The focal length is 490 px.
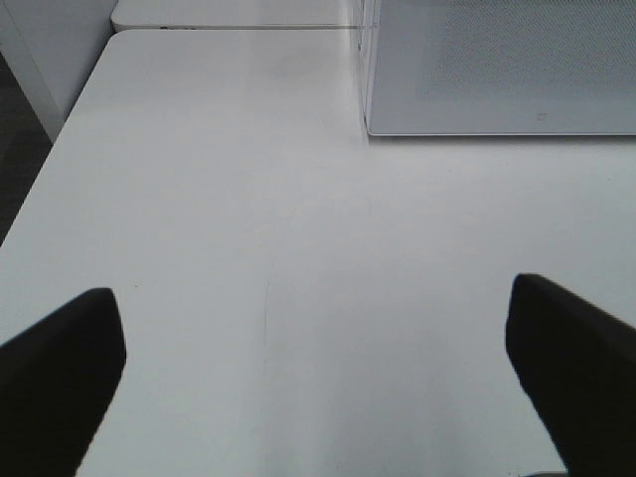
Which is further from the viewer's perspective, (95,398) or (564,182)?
(564,182)

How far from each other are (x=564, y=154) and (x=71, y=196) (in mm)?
515

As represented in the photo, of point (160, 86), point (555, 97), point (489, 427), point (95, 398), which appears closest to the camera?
point (95, 398)

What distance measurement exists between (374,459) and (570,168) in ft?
1.174

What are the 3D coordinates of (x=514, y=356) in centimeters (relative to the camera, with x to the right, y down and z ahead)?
(4.8, 3.4, 12.0)

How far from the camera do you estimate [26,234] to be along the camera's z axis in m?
0.470

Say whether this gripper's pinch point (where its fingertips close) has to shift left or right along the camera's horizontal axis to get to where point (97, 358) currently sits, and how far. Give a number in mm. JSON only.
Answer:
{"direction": "left", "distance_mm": 49}

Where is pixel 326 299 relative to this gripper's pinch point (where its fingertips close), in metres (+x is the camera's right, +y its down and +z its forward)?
(0.009, 0.039, 0.296)

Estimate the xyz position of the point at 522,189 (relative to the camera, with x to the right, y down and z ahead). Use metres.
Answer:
(0.207, -0.027, 0.496)

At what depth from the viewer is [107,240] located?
0.462 meters

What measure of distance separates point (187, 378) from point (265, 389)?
2.40 inches

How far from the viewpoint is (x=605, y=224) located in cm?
46.4

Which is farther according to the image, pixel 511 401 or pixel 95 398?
pixel 511 401

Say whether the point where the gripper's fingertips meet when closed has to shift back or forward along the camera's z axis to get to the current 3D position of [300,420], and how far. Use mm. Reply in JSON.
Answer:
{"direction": "forward", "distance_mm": 232}

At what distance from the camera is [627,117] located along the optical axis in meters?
0.510

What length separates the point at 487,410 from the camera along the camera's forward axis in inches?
14.00

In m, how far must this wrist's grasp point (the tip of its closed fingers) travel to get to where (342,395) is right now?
0.264

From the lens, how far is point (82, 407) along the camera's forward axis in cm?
10.4

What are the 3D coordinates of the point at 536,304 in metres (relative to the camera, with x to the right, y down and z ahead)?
(0.048, 0.019, 0.107)

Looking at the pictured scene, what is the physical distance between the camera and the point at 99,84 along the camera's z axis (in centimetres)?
62.6

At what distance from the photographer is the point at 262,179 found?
51.2 cm

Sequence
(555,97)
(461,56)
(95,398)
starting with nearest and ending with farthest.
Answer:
1. (95,398)
2. (461,56)
3. (555,97)

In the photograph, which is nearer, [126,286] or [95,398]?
[95,398]

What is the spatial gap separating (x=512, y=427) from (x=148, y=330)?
285 mm

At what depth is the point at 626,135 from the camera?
53.3 centimetres

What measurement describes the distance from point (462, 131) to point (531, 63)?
3.67 inches

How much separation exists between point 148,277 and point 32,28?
1.010 ft
